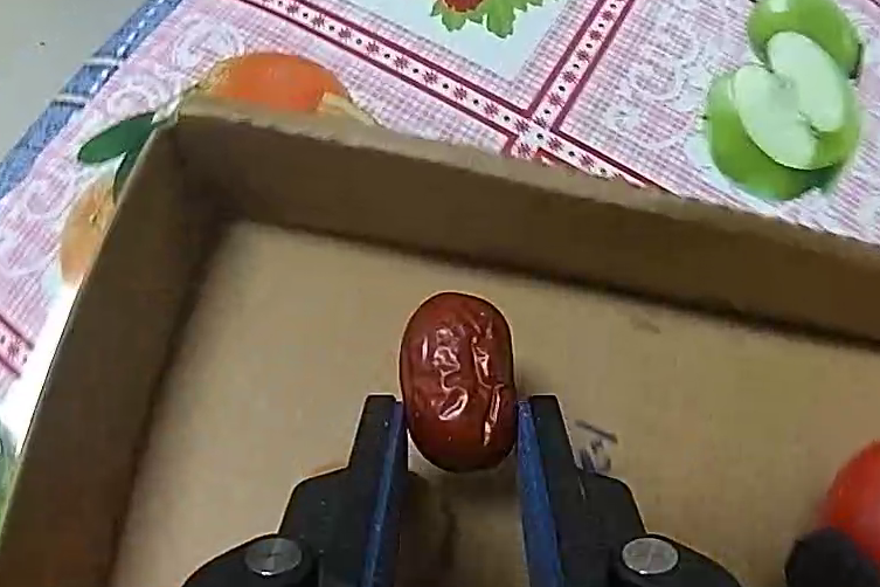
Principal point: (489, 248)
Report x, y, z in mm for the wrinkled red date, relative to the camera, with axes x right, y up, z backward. (0, -19, -120)
